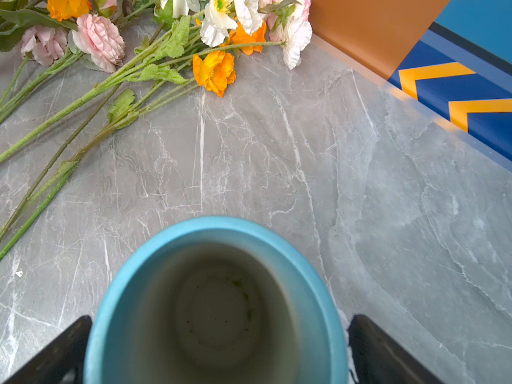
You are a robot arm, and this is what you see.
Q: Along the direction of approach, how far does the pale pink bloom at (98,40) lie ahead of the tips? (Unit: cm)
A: 33 cm
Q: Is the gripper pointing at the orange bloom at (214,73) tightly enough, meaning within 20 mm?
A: No
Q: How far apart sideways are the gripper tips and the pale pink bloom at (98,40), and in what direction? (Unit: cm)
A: 16 cm to the left
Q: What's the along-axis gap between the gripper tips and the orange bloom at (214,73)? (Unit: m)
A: 0.32 m
